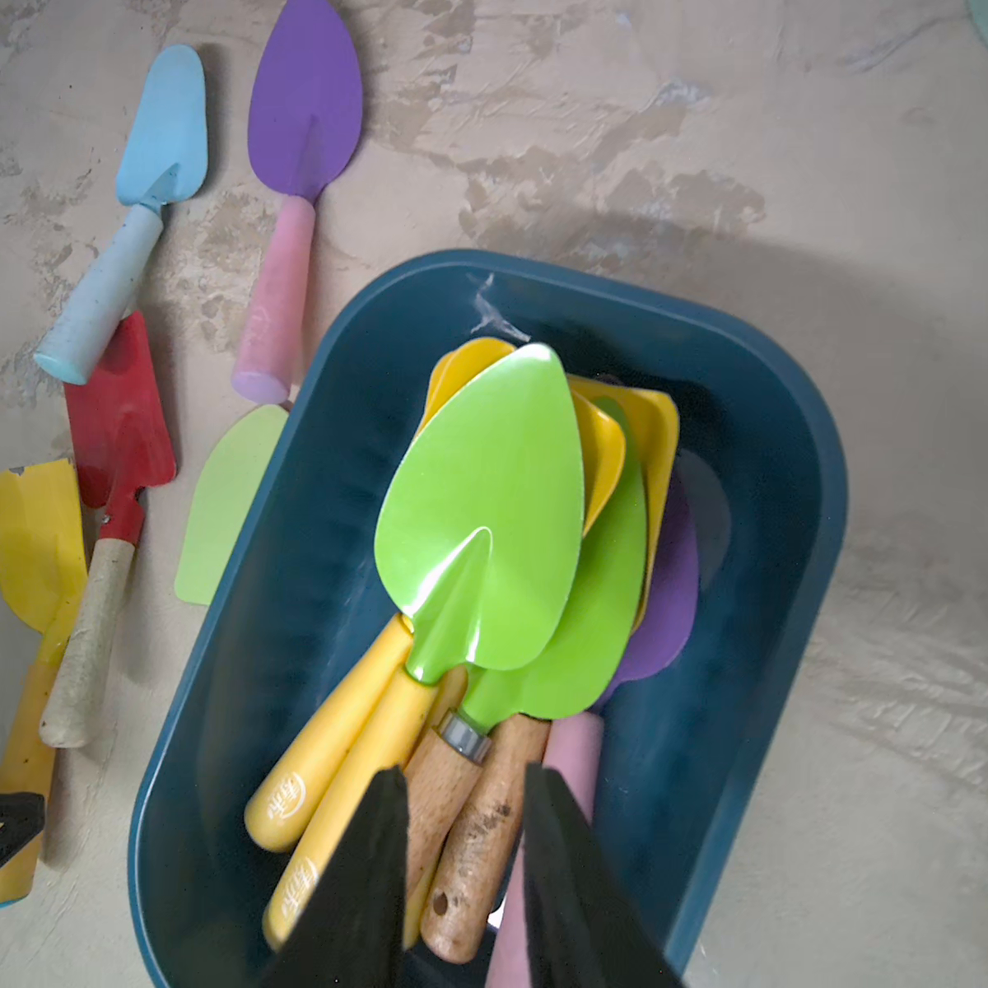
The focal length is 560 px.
**Would the gripper still be short of the storage box at x=827, y=478 after advancing 0.035 m in the direction it points? (yes/no)**
yes

**How much further along its pointing direction must the tool tip go to reach the level of the yellow shovel at x=35, y=532?**
0.20 m

**Does the extended centerline of the gripper come within 0.042 m of the storage box at x=827, y=478? (yes/no)**
no

**Left or right: which way must the jaws travel to line up with the yellow shovel at x=35, y=532?**
left

